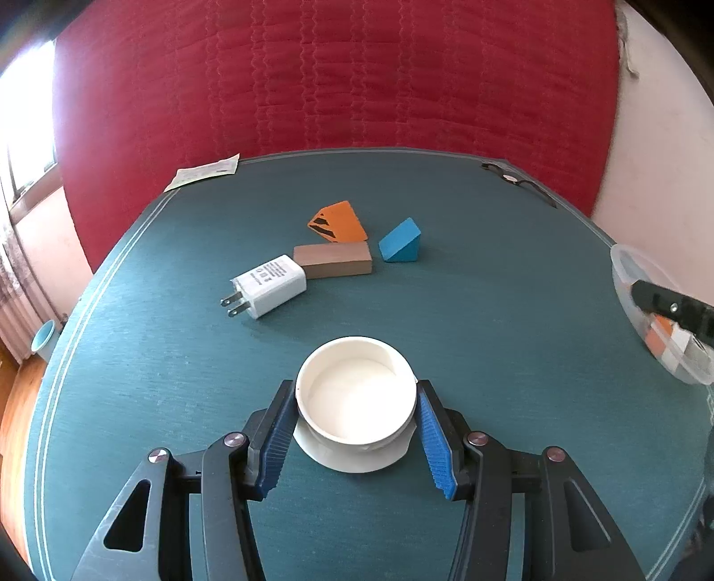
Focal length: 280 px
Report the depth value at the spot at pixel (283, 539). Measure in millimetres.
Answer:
89
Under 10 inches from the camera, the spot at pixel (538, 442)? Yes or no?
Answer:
Yes
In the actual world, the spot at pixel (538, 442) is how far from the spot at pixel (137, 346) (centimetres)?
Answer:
27.4
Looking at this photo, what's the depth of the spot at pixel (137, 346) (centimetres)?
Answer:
15.6
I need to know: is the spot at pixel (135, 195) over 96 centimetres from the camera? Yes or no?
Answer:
No
